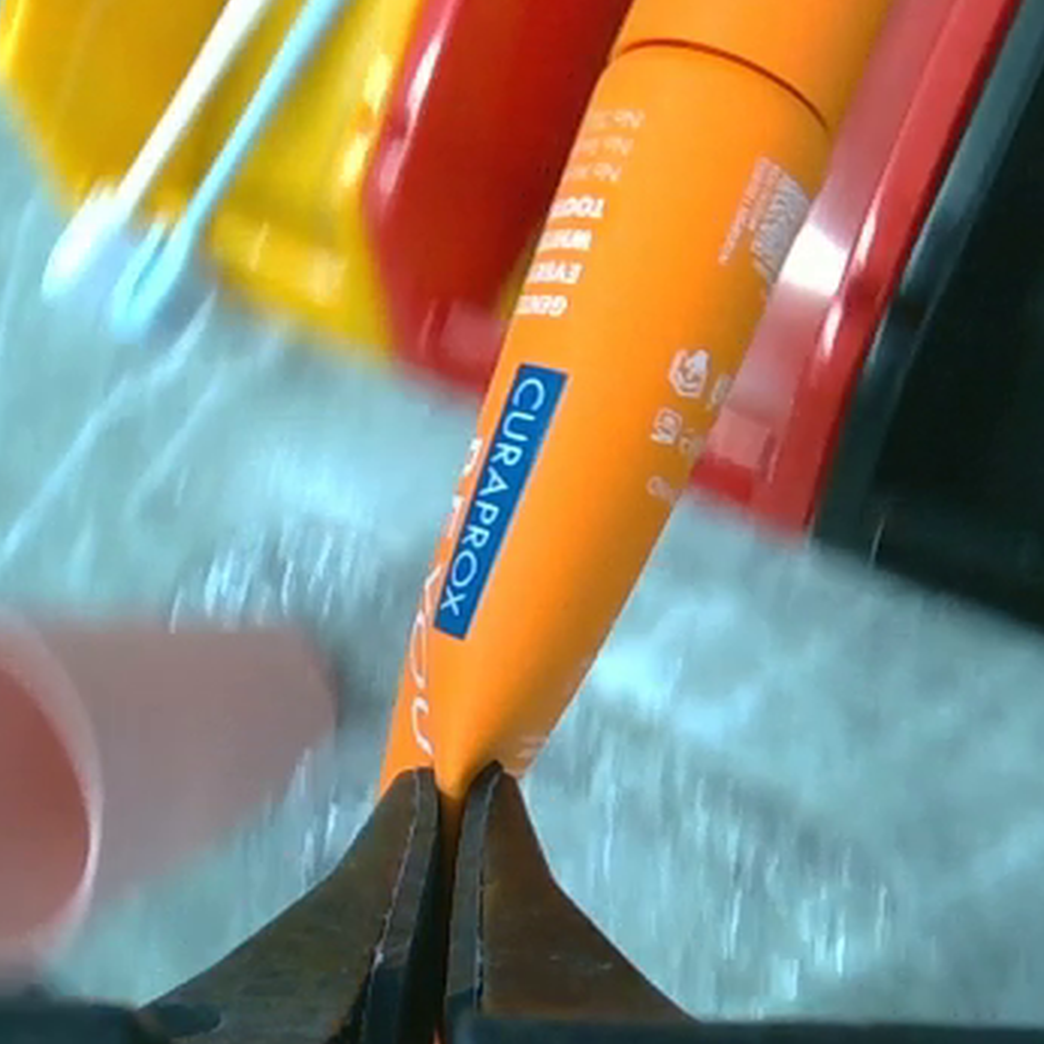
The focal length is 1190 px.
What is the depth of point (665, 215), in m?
0.130
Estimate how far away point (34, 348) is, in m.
0.421
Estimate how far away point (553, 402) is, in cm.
13.2
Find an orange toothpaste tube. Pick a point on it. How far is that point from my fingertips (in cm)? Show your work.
Where the fingertips would meet: at (455, 798), depth ~ 14.9 cm
Orange toothpaste tube: at (674, 270), depth ~ 13.0 cm
Forward = object depth - fingertip depth = 13.0 - 14.9 = -1.9 cm
Right of the fingertips ~ 2.5 cm
Down from the fingertips ~ -6.0 cm
Distance = sqrt(forward**2 + right**2 + down**2) = sqrt((-1.9)**2 + 2.5**2 + (-6.0)**2) = 6.8 cm
